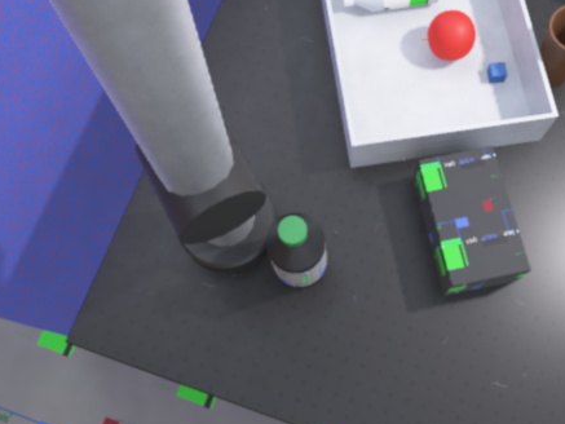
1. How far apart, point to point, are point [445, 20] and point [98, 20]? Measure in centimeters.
59.5cm.
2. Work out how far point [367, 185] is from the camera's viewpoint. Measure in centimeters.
84.3cm.
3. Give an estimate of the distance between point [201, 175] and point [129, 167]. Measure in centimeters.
86.5cm.
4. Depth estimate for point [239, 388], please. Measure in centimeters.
78.0cm.
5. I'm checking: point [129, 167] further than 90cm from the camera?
Yes.
